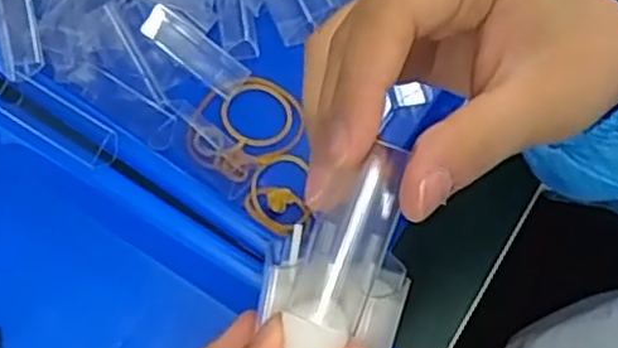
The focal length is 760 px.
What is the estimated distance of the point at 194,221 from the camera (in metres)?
0.324

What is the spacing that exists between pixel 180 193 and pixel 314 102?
12.1 cm

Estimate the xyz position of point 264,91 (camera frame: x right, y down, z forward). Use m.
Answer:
(-0.022, -0.041, 0.374)

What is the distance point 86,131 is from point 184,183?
0.050 m

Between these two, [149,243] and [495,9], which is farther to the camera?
[149,243]

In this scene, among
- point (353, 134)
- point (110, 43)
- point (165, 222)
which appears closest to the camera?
point (353, 134)

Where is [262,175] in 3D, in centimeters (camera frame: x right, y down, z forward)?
(-2.2, 0.1, 35.7)

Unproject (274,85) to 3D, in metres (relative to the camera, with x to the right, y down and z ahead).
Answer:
(-0.017, -0.044, 0.375)

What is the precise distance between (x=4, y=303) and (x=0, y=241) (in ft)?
0.093

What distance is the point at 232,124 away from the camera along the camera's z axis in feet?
1.198

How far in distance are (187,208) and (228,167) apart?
38 millimetres

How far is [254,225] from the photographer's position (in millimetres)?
327

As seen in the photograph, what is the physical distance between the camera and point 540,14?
22.2 centimetres

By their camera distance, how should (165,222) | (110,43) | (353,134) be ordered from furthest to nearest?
(110,43) > (165,222) > (353,134)

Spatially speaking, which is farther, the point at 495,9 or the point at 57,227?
the point at 57,227

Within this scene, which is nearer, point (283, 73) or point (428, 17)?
point (428, 17)

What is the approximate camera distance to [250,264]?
0.318 m

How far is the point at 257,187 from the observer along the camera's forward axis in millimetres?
353

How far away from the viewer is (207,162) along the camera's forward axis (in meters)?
0.357

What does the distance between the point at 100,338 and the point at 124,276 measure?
28mm

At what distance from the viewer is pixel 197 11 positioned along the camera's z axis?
0.367 meters

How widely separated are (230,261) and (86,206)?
0.247 ft

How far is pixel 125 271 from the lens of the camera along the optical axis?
336 mm
